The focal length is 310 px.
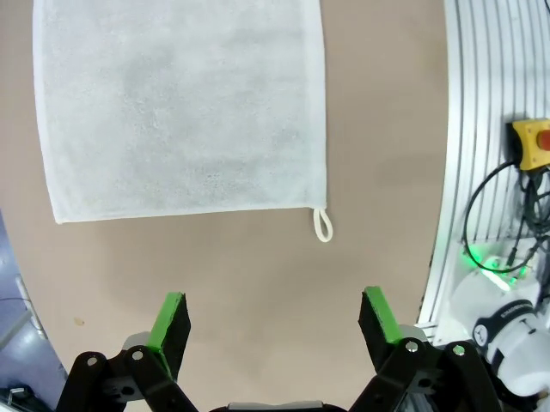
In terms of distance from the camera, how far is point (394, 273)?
13.89 inches

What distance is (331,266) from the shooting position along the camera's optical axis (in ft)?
1.148

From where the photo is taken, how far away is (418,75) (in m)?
0.275

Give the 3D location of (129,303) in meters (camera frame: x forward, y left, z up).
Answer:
(0.377, 0.195, -0.124)

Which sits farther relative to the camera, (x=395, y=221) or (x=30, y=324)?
(x=30, y=324)

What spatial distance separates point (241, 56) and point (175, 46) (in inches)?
2.70

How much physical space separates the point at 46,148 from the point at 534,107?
0.768 m

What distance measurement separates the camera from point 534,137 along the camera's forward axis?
0.364 metres

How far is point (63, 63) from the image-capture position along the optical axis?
27.2 centimetres

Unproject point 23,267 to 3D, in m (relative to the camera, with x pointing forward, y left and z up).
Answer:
(0.368, 0.390, -0.088)

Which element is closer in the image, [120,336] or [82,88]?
[82,88]

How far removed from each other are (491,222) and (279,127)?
444 mm

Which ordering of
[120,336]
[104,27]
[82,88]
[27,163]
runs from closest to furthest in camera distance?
[104,27] < [82,88] < [27,163] < [120,336]

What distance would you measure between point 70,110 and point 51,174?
3.40 inches

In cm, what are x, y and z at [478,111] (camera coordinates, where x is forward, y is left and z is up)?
(41.4, -33.1, 16.3)

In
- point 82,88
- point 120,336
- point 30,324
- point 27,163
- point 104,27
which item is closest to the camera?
point 104,27

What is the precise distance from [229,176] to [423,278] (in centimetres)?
26.5

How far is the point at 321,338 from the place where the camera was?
38.9 cm

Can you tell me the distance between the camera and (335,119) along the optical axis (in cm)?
29.5

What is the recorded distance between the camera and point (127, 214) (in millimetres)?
333

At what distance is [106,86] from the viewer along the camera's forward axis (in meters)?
0.283

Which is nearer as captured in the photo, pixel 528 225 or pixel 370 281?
pixel 370 281

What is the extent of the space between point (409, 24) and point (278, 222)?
9.97 inches
